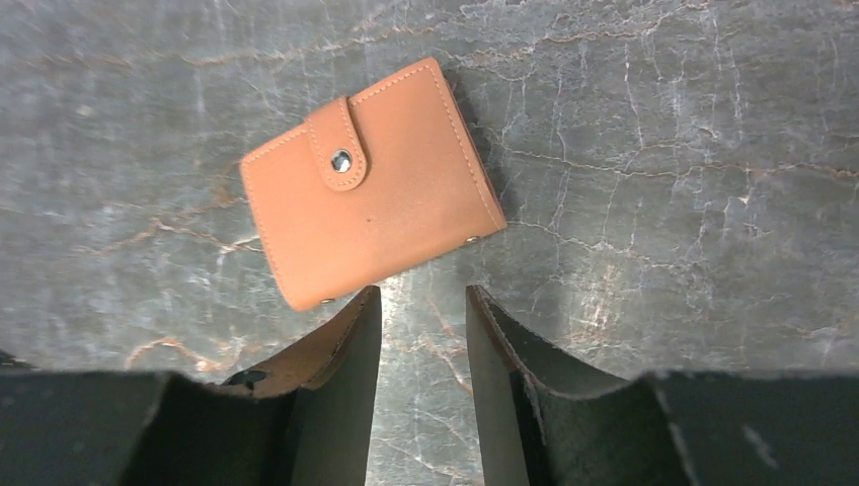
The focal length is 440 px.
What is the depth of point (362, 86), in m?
0.204
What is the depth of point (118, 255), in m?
0.248
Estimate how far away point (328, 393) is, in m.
0.070
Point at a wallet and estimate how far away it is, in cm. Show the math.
Position in the image: (371, 194)
Edges: (328, 104), (399, 270)
Apparent span = √((399 - 328)² + (270 - 104)²) = 181 px
Actual span ≈ 7.8 cm
Depth = focal length · actual span / apparent span = 440 · 7.8 / 181 = 19.0 cm
